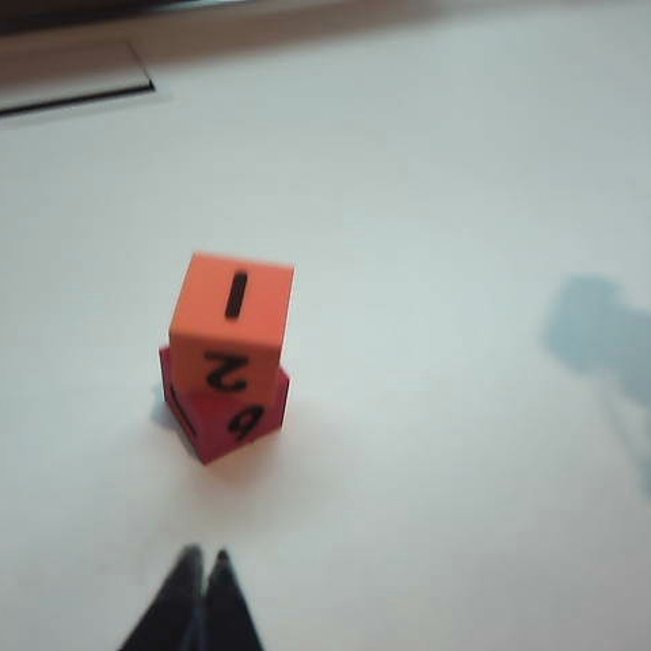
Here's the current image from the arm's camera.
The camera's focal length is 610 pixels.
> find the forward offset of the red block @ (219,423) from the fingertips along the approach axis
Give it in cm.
18.3 centimeters.
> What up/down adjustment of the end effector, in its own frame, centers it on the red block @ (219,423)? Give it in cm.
11.4 centimeters down.
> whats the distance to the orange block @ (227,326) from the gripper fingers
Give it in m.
0.180 meters.
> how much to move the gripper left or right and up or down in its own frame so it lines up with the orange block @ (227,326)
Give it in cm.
1.0 centimeters left; 5.2 centimeters down.
